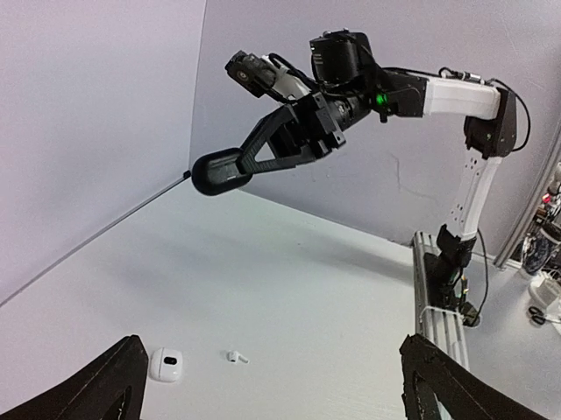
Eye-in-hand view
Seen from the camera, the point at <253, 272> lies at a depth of 599 millimeters.
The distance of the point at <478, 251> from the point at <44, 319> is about 1091 millimeters.
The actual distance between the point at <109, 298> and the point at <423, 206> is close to 798 millimeters.
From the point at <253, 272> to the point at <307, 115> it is 392 millimeters.
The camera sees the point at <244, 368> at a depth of 404 millimeters.
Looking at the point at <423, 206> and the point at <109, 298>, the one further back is the point at <423, 206>.
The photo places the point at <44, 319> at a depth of 381 millimeters.
